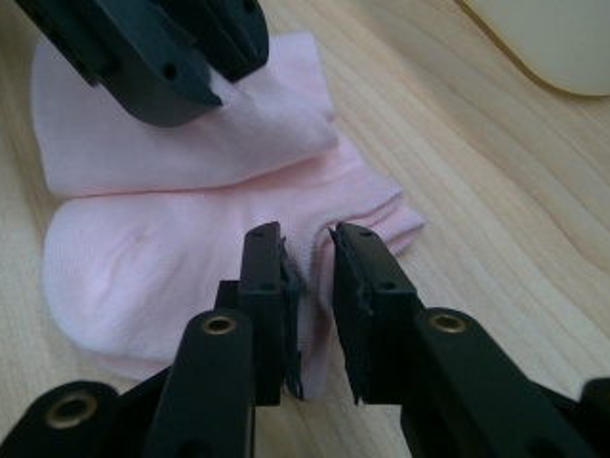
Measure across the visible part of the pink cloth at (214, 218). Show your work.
Actual span ≈ 9.7 cm
Endpoints: (49, 225), (411, 211)
Apparent span = √((411 - 49)² + (225 - 211)²) = 362 px
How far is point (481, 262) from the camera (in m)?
0.125
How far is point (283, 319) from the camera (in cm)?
7.1
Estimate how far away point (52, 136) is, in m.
0.115
